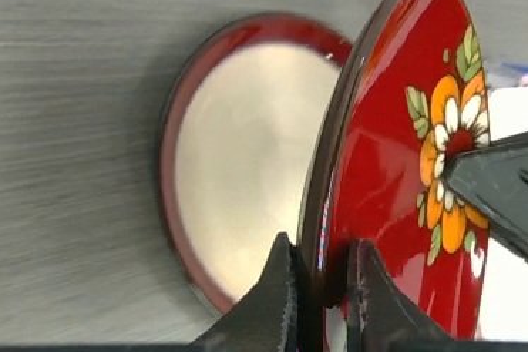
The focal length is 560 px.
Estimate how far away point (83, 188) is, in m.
0.268
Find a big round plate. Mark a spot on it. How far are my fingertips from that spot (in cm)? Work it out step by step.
Where the fingertips would meet: at (328, 252), depth ~ 14.9 cm
Big round plate: at (249, 99), depth ~ 32.8 cm
Forward = object depth - fingertip depth = 32.8 - 14.9 = 17.9 cm
Right of the fingertips ~ -5.1 cm
Down from the fingertips ~ -6.8 cm
Straight-line distance = sqrt(forward**2 + right**2 + down**2) = sqrt(17.9**2 + (-5.1)**2 + (-6.8)**2) = 19.8 cm
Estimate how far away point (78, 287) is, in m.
0.264
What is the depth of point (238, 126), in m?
0.322
